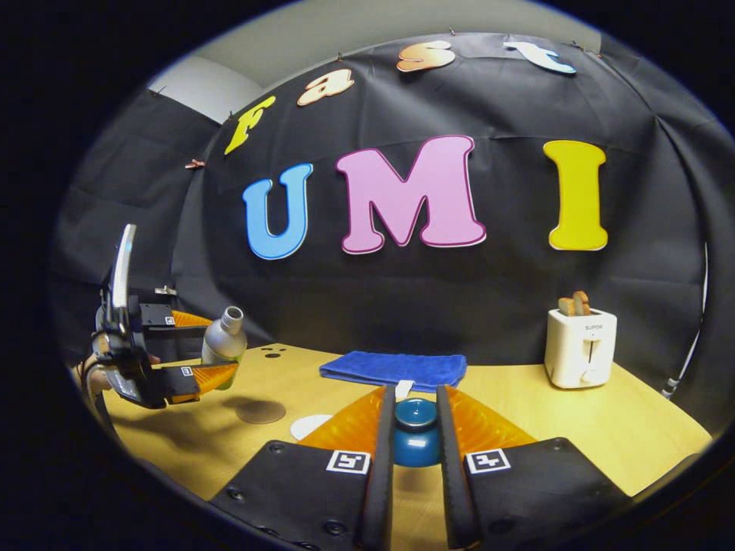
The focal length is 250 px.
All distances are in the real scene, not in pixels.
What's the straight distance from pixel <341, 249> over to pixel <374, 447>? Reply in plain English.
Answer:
The straight-line distance between pixel <341, 249> and pixel <374, 447> is 64.3 cm.
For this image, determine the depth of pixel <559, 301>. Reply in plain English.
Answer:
Pixel <559, 301> has a depth from the camera of 42.4 cm.
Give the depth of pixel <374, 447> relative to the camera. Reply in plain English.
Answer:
Along the camera's viewing axis, pixel <374, 447> is 7.4 cm out.
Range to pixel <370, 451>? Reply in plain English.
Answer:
Pixel <370, 451> appears at a camera distance of 7.1 cm.
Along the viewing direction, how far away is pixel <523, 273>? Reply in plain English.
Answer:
The depth at pixel <523, 273> is 46.9 cm.
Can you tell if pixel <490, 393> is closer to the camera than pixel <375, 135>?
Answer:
Yes.
